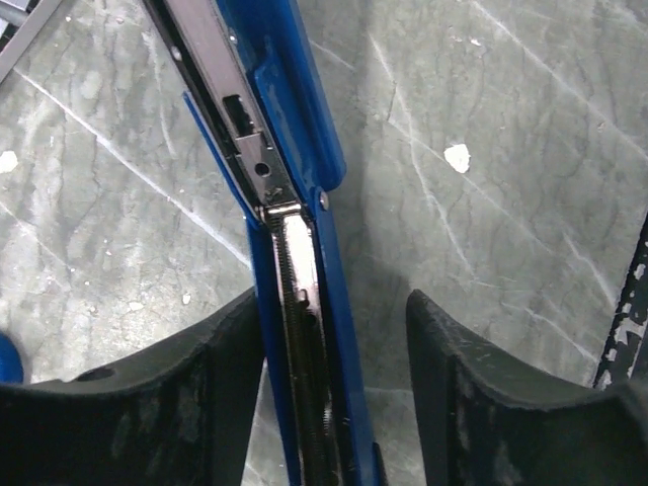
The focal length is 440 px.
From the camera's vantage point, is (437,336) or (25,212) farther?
(25,212)

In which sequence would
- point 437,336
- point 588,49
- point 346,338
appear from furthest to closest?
point 588,49 → point 346,338 → point 437,336

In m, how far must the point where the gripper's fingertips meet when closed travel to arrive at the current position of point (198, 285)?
0.049

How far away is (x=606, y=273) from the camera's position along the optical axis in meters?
0.150

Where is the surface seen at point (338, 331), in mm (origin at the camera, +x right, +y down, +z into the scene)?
(4, 24, 118)

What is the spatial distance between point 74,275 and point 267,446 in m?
0.090

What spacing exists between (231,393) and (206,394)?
0.054 ft

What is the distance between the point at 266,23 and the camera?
111 mm

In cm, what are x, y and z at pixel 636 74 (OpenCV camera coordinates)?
(11.6, -6.3, 15.3)

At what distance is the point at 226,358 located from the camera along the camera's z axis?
9.6 cm

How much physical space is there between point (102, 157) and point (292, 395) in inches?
4.24

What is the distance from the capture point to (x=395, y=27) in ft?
0.516

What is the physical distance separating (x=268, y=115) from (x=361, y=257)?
0.066 meters

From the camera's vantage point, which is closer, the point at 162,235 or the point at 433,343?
the point at 433,343

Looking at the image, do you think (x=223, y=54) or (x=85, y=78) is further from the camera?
(x=85, y=78)

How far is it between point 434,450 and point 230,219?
0.335 ft

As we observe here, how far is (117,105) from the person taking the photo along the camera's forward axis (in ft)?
0.526

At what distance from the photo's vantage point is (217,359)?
0.091 metres

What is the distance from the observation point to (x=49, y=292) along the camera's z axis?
0.521ft

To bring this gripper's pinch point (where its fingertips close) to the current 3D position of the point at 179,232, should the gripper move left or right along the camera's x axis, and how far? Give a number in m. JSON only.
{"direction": "left", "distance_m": 0.055}

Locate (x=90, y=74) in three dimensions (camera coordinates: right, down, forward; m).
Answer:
(-0.083, -0.060, 0.161)

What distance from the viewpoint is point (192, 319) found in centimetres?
15.6

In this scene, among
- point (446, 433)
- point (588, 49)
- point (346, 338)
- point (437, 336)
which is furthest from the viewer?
point (588, 49)

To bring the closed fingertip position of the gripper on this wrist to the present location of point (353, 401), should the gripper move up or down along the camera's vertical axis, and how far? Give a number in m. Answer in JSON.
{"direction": "down", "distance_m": 0.026}

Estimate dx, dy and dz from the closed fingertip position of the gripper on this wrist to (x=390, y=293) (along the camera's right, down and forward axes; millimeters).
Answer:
(19, -1, 4)

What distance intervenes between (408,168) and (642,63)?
9.7 centimetres

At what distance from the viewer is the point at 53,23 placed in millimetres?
163
